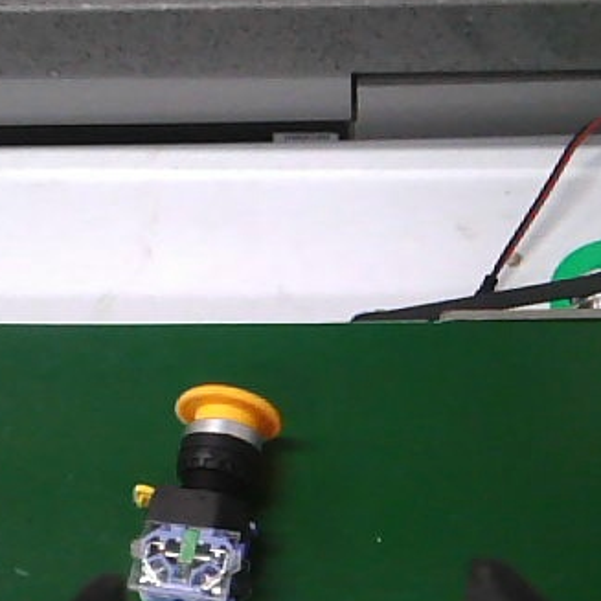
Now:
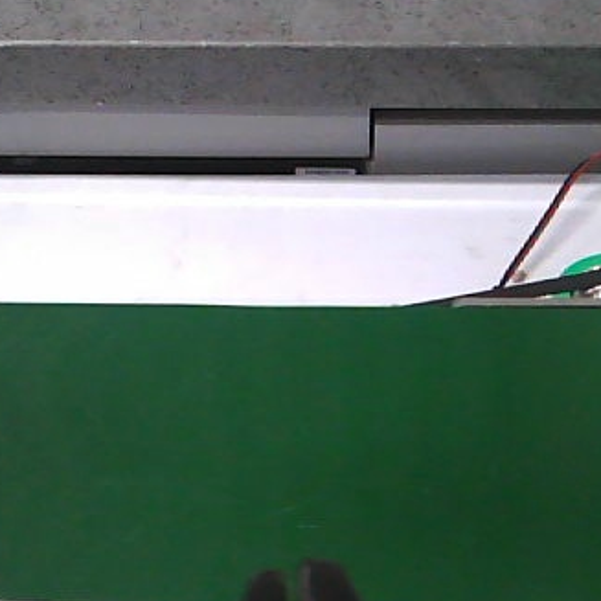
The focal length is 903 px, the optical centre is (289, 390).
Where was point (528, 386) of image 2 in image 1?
[521, 415]
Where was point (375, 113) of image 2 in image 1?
[357, 77]
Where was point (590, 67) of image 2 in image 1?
[594, 24]
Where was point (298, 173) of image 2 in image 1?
[276, 140]
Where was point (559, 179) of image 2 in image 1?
[561, 142]
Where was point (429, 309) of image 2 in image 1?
[415, 325]
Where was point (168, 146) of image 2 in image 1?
[133, 113]
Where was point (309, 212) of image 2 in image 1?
[288, 186]
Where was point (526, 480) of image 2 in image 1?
[518, 528]
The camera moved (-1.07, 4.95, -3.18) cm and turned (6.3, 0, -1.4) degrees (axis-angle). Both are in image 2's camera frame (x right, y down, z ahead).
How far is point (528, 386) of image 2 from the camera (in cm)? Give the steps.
Match in image 1: (521, 415)
Lens distortion: small
Corrected for the turn = (521, 415) rotated by (-6.3, 0, 1.4) degrees = (521, 521)
Parallax in y = 521 - 386 = 135 px
Pixels from centre = 521 - 390 = 131 px
Depth = (focal length * move down - pixels from centre * move ahead) / parallax = (903 * 4.95 - 131 * (-3.18)) / 135 = (4469.85 - (-416.58)) / 135 = 4886.43 / 135 = 36.2 cm
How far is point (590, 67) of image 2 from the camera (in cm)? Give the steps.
Match in image 1: (594, 24)
Lens distortion: small
Corrected for the turn = (594, 24) rotated by (-6.3, 0, 1.4) degrees = (590, 142)
Parallax in y = 142 - 67 = 75 px
Pixels from centre = 142 - 390 = -248 px
Depth = (focal length * move down - pixels from centre * move ahead) / parallax = (903 * 4.95 - (-248) * (-3.18)) / 75 = (4469.85 - 788.64) / 75 = 3681.21 / 75 = 49.1 cm
